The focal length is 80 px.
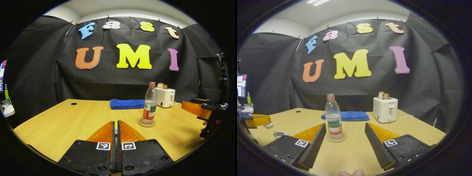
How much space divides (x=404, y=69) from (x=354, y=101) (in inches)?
21.41

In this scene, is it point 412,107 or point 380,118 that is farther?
point 412,107

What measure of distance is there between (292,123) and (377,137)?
0.566 m

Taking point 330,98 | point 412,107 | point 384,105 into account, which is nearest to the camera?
point 330,98

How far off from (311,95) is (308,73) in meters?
0.335

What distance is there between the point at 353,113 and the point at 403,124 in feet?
1.210

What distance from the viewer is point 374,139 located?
8.5 centimetres

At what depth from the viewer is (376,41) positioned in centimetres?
67.4

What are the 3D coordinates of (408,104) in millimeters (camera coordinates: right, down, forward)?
(475, 161, 550)

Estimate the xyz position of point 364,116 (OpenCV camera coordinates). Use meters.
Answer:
(0.070, 0.222, 0.501)

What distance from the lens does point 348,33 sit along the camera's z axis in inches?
31.36

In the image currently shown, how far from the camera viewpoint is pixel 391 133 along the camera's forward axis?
0.089 meters

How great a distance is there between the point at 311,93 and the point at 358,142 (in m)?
0.775

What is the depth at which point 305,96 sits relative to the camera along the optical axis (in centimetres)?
81.9

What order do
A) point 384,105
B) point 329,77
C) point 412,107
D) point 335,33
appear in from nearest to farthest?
point 384,105, point 412,107, point 329,77, point 335,33

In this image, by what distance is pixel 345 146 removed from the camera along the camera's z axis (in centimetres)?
21.8

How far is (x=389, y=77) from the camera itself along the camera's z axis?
0.602m

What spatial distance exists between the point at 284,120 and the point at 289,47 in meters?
1.459

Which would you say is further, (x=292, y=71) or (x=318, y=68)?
(x=292, y=71)

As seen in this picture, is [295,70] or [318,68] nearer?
[318,68]

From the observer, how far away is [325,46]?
0.861 m

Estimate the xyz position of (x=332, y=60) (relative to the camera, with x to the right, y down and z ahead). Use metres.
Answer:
(-0.233, -0.342, 0.787)

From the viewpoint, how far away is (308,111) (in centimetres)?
69.4
